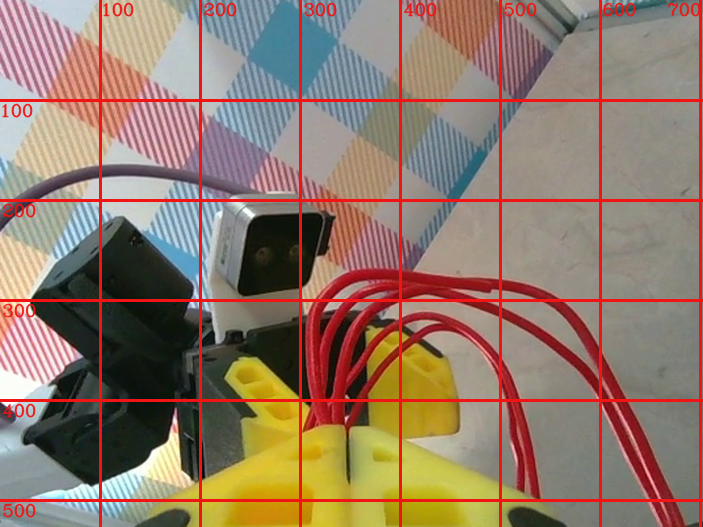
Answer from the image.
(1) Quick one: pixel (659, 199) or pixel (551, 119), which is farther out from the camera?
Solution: pixel (551, 119)
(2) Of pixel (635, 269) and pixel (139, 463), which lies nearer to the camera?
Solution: pixel (139, 463)
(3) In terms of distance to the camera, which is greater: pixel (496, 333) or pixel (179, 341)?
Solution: pixel (496, 333)
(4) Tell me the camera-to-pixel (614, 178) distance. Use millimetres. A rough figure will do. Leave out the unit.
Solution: 504
